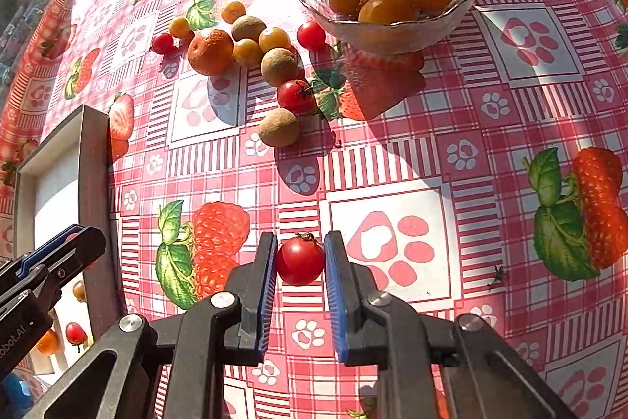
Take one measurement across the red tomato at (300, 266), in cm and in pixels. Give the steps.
Real size ≈ 2.1 cm
Edges: (300, 234), (300, 286)
Apparent size = 286 - 234 = 52 px
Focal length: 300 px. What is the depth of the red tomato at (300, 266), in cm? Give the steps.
Distance from the camera = focal length * real size / apparent size = 300 * 2.1 / 52 = 12.1 cm
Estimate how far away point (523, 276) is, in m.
0.124
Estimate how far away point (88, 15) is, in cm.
41.2
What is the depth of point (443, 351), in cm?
5.9
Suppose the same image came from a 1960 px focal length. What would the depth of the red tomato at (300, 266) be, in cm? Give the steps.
Distance from the camera = focal length * real size / apparent size = 1960 * 2.1 / 52 = 79.2 cm
